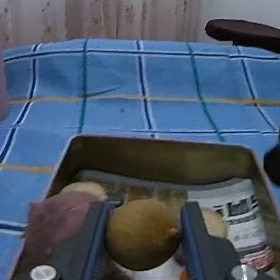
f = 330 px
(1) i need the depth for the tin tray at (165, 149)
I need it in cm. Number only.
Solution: 26.5
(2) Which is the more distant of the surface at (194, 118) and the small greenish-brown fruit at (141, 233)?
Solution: surface at (194, 118)
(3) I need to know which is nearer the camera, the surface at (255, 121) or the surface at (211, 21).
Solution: surface at (255, 121)
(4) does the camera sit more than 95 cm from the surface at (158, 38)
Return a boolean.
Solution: true
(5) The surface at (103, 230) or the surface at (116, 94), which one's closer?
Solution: surface at (103, 230)
